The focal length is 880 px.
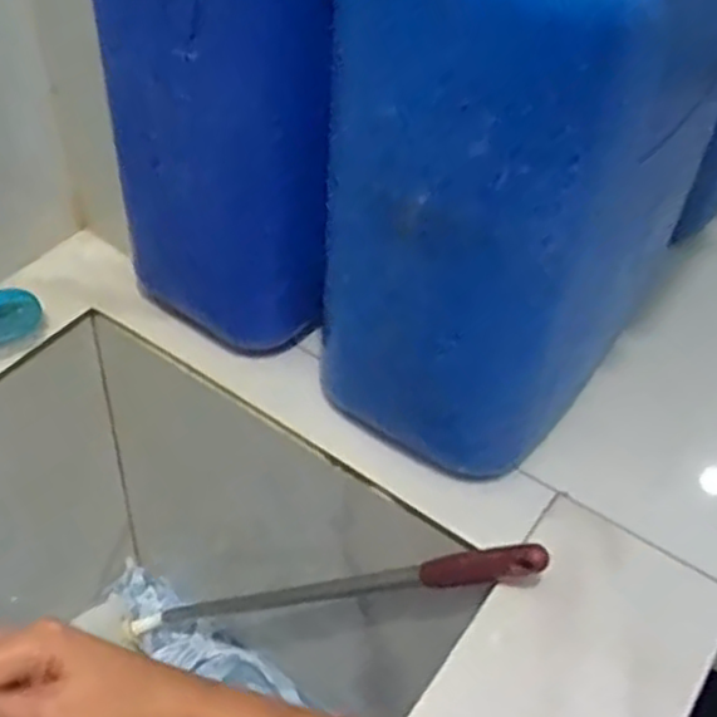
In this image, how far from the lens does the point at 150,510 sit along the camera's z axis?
92.7 cm

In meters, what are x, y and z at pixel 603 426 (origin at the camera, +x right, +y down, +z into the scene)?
(0.280, 0.077, 1.047)

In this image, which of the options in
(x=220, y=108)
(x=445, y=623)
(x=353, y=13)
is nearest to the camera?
(x=353, y=13)

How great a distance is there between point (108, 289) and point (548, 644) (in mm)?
450

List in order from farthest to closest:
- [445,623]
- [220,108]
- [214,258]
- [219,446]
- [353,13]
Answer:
[219,446] → [445,623] → [214,258] → [220,108] → [353,13]

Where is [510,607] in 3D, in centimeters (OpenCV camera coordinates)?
(9.9, 16.4, 59.7)

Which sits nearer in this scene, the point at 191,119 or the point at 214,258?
the point at 191,119

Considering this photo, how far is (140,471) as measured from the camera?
0.889 m

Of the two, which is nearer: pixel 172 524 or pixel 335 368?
pixel 335 368

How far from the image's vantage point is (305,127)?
1.738 ft

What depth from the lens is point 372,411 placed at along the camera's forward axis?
63.9cm

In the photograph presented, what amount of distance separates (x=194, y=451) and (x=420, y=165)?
48.4cm

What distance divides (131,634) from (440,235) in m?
0.616

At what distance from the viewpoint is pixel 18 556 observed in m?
0.897

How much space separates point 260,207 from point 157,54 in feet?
0.390

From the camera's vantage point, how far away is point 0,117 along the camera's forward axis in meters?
0.686

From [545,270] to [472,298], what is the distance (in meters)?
0.045

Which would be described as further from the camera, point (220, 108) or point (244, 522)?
point (244, 522)

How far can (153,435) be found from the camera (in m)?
0.854

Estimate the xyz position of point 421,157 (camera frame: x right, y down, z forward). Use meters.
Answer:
(0.033, -0.106, 0.463)

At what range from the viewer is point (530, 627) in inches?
23.52

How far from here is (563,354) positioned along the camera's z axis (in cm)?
57.8

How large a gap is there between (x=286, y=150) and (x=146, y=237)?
18.0 cm
